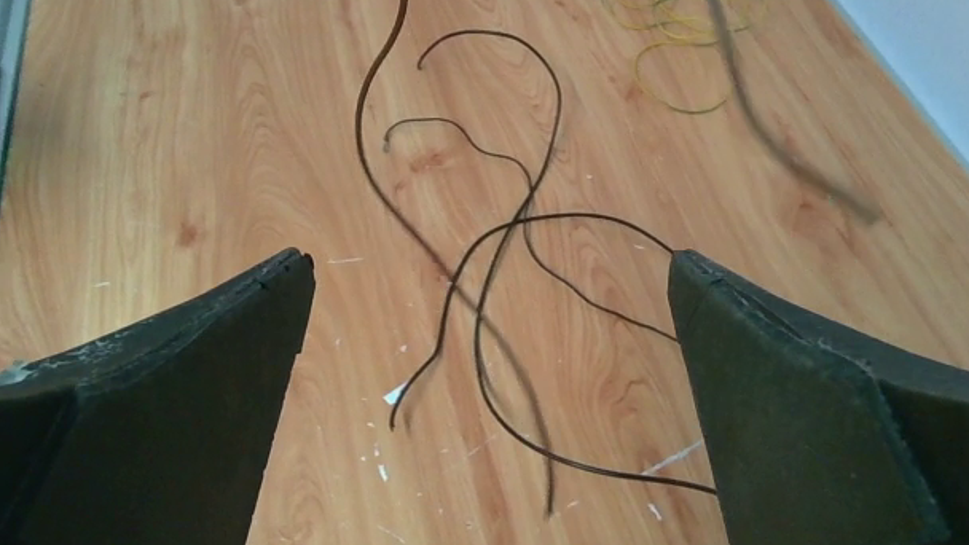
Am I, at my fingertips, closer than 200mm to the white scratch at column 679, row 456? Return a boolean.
False
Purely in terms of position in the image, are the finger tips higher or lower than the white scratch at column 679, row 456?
Higher
